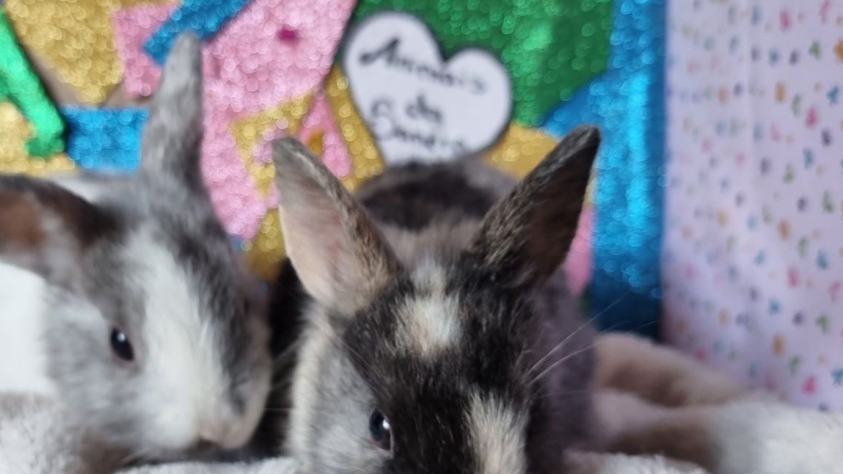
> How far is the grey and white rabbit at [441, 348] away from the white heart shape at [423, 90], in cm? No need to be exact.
Somewhere around 18 centimeters.
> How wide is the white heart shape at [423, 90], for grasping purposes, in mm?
Roughly 61 millimeters.
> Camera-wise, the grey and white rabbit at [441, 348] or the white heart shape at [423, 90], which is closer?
the grey and white rabbit
